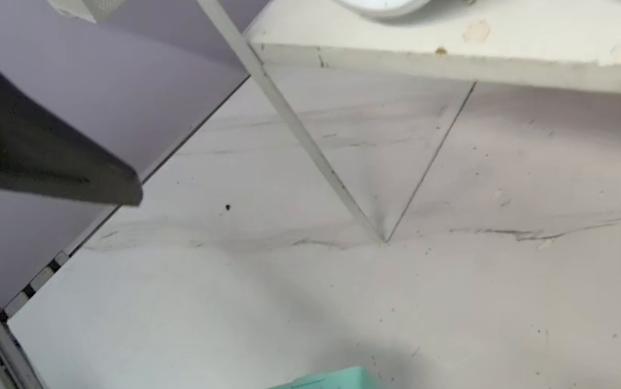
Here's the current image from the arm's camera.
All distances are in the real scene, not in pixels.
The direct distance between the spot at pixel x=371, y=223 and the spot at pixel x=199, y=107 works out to 36 centimetres.
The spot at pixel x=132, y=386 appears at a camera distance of 42 centimetres.
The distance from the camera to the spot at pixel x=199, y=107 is 69 centimetres.
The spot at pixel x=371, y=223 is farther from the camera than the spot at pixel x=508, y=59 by 22 centimetres.
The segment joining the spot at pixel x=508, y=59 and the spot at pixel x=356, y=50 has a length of 7 centimetres.
